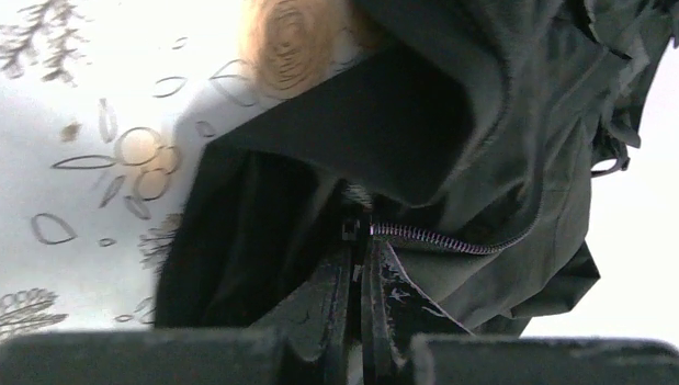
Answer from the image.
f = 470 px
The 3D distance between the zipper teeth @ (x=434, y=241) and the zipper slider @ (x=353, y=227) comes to 54mm.
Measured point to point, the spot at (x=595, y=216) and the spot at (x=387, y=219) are 719mm apart.
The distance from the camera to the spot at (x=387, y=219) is 162mm.
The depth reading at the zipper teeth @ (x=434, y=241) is 184mm.
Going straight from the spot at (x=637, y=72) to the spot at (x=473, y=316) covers 528mm.
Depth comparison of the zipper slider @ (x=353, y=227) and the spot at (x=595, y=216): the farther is the spot at (x=595, y=216).
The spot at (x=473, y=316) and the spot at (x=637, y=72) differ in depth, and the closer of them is the spot at (x=473, y=316).
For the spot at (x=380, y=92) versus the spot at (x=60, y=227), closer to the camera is the spot at (x=60, y=227).
